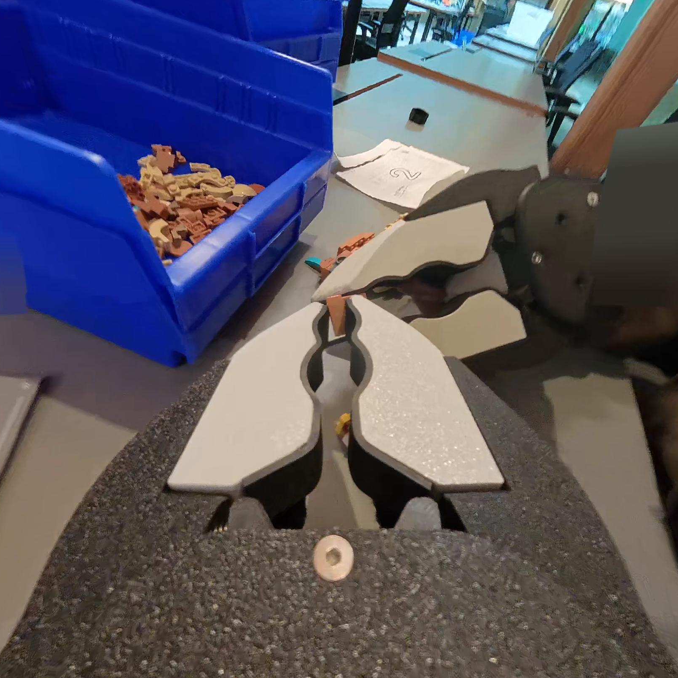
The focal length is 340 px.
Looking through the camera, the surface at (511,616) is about 4.6 cm away.
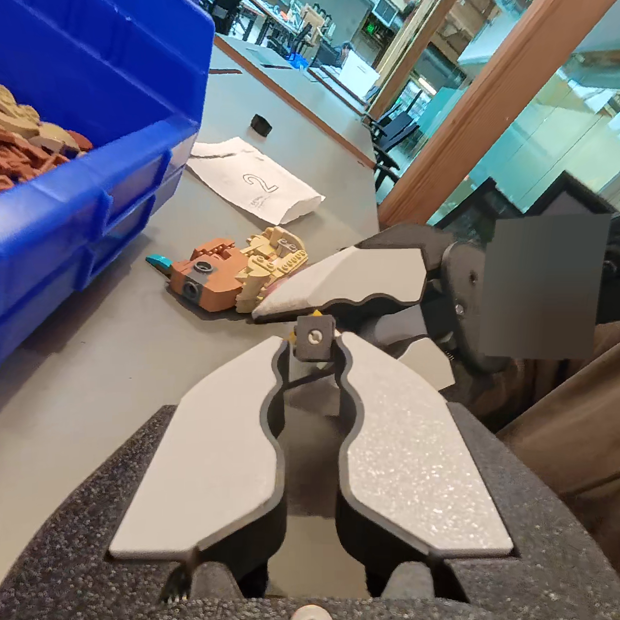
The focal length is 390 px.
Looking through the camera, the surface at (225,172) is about 46.0 cm away.
